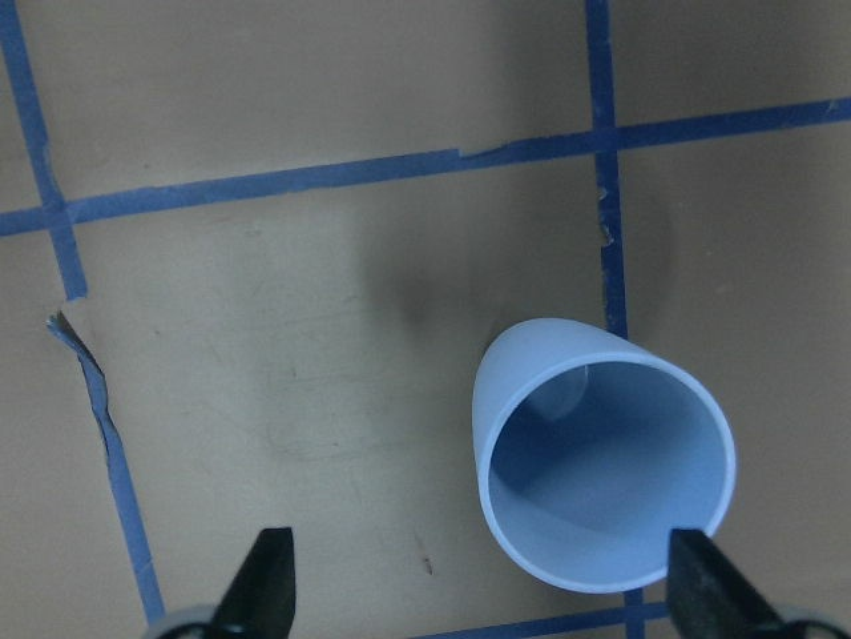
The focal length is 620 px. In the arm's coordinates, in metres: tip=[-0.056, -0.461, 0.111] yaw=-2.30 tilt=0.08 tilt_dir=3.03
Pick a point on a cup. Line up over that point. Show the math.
Cup: at (604, 445)
Where the gripper would land: (444, 394)
Error right in the image ≈ 0.066 m
Error up in the image ≈ -0.014 m
Image right, in the arm's axes = (cos(yaw), sin(yaw)) = (cos(-2.30), sin(-2.30)) = (-0.666, -0.746)
Image up, in the arm's axes = (-sin(yaw), cos(yaw)) = (0.746, -0.666)
Move = error right · image right + error up · image up = 0.066 · (-0.666, -0.746) + (-0.014) · (0.746, -0.666) = (-0.054, -0.040) m
Target = tip + move = (-0.056, -0.461) + (-0.054, -0.040) = (-0.110, -0.501) m
Distance to move = √((-0.054)² + (-0.040)²) = 0.067 m
Lined up before the move (within 0.02 m)? 0.067 ≥ 0.02, so no
